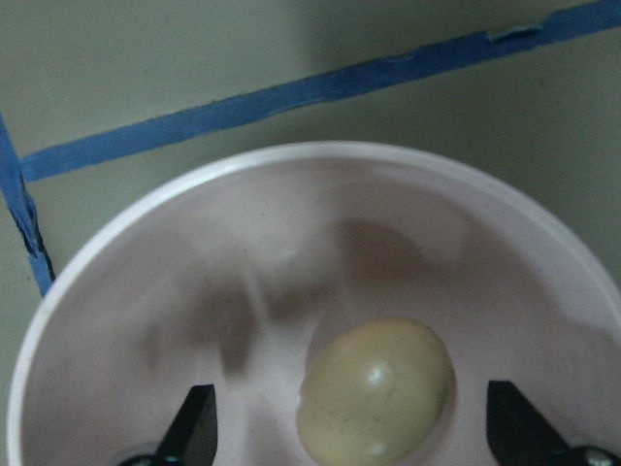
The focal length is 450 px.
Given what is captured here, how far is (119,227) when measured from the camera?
112 millimetres

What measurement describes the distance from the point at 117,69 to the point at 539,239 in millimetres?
145

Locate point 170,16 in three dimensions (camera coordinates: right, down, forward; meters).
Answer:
(-0.049, -0.073, 0.151)

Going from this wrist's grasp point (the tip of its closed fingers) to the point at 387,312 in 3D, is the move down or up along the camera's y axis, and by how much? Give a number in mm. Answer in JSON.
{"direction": "up", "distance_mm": 29}

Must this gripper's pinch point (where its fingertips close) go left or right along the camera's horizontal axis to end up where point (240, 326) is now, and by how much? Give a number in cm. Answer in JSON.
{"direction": "left", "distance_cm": 3.9}

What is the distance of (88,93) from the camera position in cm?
15.5

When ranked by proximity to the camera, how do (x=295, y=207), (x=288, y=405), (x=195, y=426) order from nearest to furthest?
(x=195, y=426)
(x=295, y=207)
(x=288, y=405)

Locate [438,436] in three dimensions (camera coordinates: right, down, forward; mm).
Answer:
(45, 74, 162)

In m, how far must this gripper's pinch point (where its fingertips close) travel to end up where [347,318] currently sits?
0.027

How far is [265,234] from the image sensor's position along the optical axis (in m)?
0.151

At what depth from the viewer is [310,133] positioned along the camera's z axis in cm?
15.9

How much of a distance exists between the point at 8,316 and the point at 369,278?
0.449ft

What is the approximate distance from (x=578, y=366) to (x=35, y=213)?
183mm

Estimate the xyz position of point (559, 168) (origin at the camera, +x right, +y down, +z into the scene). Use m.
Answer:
(0.089, -0.023, 0.163)

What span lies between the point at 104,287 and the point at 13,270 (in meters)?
0.071

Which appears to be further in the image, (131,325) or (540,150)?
(540,150)

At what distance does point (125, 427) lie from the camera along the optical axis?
140 millimetres

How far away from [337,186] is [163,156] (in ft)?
0.215

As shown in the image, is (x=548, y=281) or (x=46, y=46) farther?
(x=46, y=46)

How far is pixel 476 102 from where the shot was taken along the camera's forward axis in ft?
0.519

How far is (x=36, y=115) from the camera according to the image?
0.513ft

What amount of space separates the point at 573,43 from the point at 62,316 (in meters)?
0.181

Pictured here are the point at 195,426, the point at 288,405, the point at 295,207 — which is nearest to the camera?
the point at 195,426

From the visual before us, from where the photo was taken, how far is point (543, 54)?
0.511 ft

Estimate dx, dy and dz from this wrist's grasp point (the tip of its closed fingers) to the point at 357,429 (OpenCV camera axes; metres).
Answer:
(0.001, 0.000, -0.027)

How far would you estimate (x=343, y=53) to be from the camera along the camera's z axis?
0.507 feet
